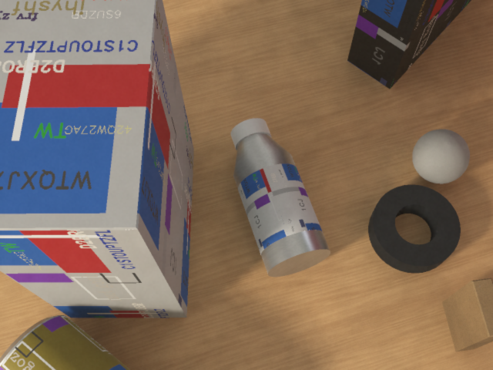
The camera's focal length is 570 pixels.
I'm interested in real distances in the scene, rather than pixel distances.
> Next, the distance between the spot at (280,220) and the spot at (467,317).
around 5.5 inches
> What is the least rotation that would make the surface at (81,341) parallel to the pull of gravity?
around 31 degrees
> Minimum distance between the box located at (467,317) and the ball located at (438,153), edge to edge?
around 3.4 inches
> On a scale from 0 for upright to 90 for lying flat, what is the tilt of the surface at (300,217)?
around 70 degrees
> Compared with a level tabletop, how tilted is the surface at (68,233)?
around 89 degrees
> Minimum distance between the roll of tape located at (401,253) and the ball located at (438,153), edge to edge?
around 0.3 inches
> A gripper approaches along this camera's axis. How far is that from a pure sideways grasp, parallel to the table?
around 66 degrees
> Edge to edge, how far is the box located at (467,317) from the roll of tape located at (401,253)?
around 1.0 inches
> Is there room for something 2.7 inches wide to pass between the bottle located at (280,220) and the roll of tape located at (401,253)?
no
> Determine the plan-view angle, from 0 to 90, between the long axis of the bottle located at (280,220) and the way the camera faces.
around 16 degrees
